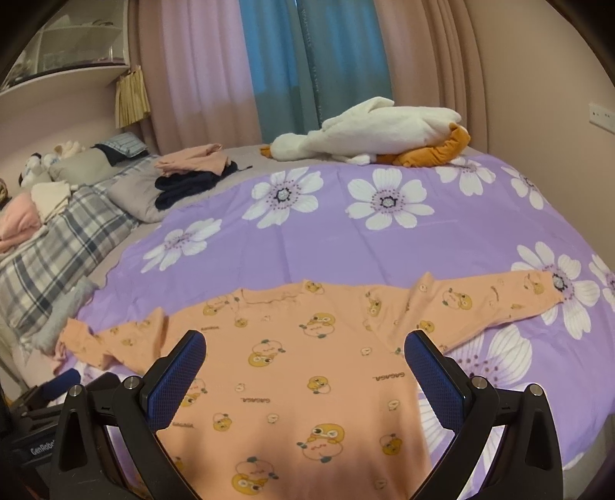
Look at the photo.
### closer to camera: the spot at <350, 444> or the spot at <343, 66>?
the spot at <350, 444>

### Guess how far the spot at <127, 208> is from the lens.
753 millimetres

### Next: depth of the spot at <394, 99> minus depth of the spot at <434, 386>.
1004 millimetres

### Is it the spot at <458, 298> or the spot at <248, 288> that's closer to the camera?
the spot at <458, 298>

